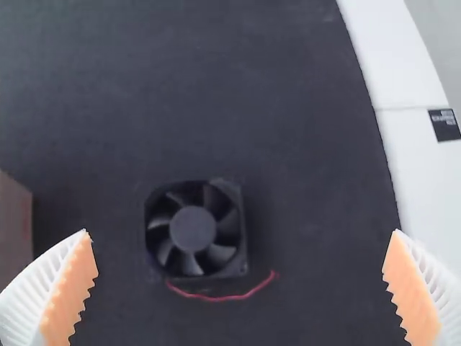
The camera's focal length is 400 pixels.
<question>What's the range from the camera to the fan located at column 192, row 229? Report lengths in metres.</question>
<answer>0.359 metres</answer>
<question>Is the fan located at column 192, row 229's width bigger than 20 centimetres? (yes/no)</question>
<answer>no</answer>
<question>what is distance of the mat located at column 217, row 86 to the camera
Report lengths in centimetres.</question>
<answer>44.1 centimetres</answer>
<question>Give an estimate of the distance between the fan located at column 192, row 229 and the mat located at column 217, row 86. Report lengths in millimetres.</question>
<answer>173 millimetres</answer>
